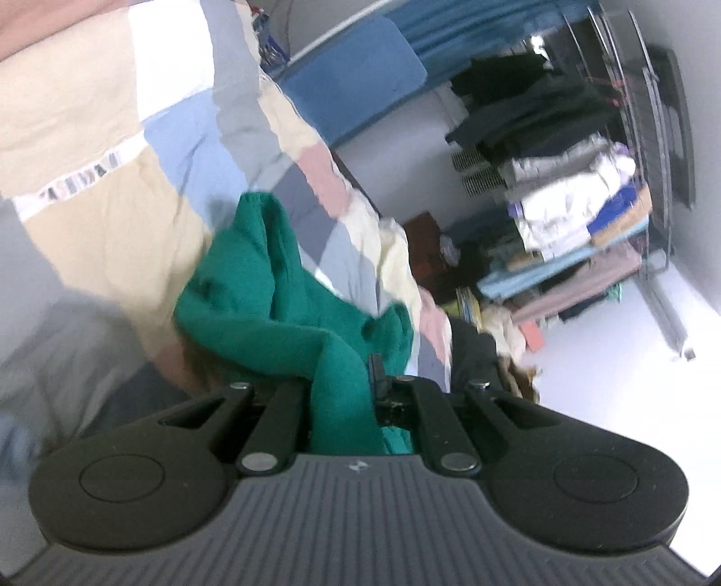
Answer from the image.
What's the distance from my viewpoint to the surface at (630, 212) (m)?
1.331

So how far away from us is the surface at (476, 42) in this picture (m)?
1.585

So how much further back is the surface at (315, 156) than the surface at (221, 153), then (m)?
0.281

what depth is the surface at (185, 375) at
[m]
0.349

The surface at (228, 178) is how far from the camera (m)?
0.525

